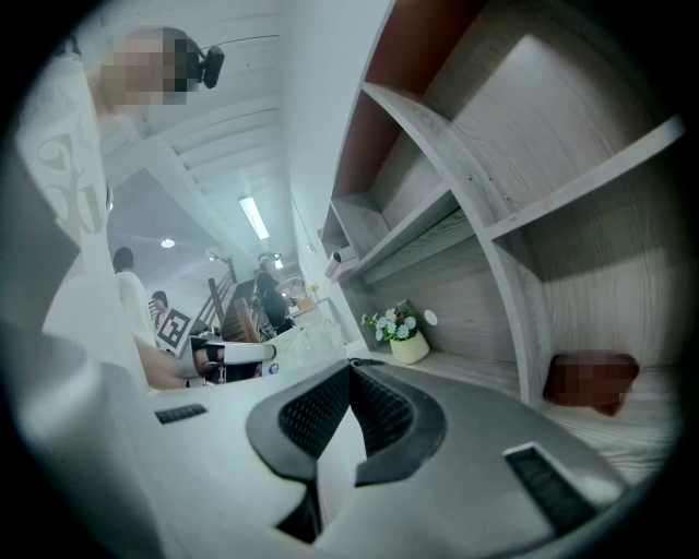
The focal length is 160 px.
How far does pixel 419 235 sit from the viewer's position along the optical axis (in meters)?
0.353

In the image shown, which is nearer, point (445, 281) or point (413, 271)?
point (445, 281)

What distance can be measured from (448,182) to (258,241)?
354.0cm

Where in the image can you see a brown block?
[589,381]

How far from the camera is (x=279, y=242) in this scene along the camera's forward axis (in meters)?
3.334

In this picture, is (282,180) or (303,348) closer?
(303,348)

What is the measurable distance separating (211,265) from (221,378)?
3.560 metres

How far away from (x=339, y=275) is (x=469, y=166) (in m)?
0.441

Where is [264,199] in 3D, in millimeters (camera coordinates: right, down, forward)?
(-1333, -1215, 2253)

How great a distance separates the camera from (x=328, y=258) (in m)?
0.741

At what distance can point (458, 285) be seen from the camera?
0.323 metres

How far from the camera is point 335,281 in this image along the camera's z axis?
0.637 metres

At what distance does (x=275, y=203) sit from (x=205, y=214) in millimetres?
1079

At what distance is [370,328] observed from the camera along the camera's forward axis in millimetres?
715

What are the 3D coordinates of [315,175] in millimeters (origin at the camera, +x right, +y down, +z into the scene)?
(-227, -652, 941)

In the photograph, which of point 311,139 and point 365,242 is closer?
point 365,242

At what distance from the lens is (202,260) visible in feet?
8.392

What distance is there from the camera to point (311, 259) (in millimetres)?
2157
